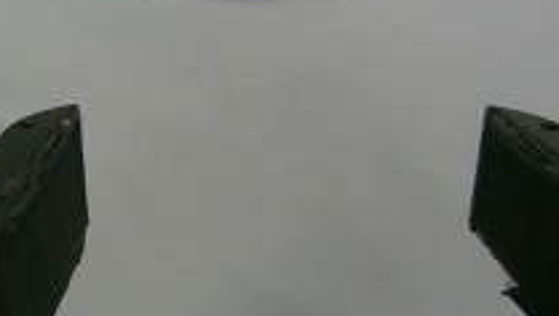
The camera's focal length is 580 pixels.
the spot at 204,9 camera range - 8.2 inches
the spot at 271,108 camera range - 7.4 inches
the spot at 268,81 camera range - 7.6 inches
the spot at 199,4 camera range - 8.3 inches
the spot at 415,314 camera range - 6.1 inches
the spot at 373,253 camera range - 6.4 inches
